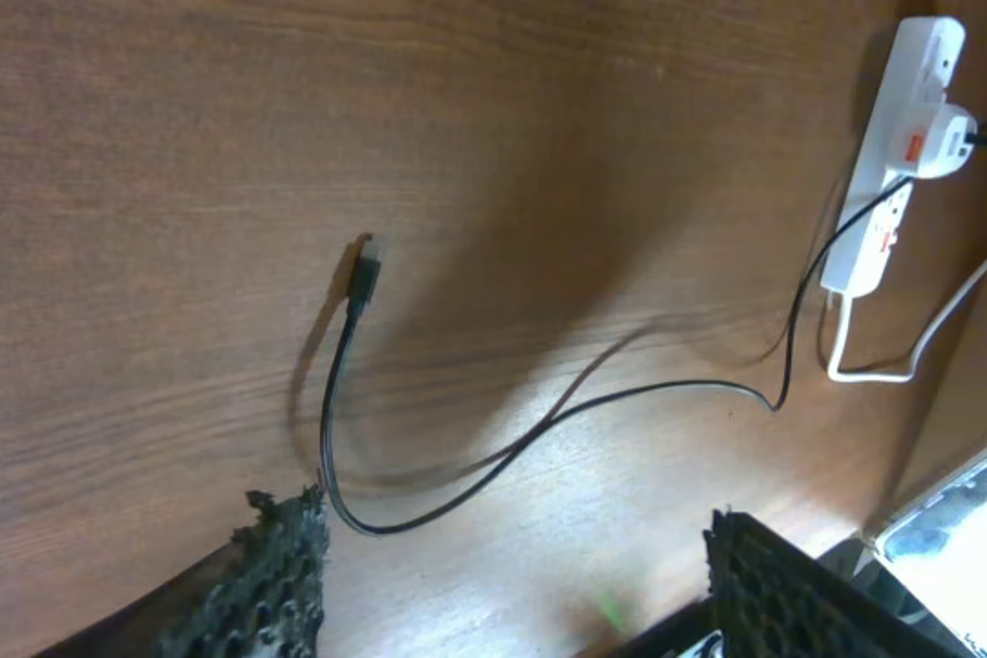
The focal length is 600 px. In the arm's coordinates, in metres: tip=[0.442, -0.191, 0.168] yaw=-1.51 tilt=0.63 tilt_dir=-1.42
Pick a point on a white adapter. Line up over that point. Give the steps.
White adapter: at (916, 147)
Where the gripper would land: (255, 267)
Gap right in the picture ≈ 0.426 m
Gap up in the picture ≈ 0.026 m
Picture right, in the arm's axes = (cos(yaw), sin(yaw)) = (cos(-1.51), sin(-1.51)) = (0.061, -0.998)
Picture up, in the arm's axes = (-sin(yaw), cos(yaw)) = (0.998, 0.061)
Move = gap right × picture right + gap up × picture up = 0.426 × (0.061, -0.998) + 0.026 × (0.998, 0.061) = (0.052, -0.424) m
New position = tip + move = (0.442, -0.191) + (0.052, -0.424) = (0.494, -0.615) m
Length of the move = √(0.052² + (-0.424)²) = 0.427 m
Already lined up (within 0.02 m)? 0.427 ≥ 0.02, so no
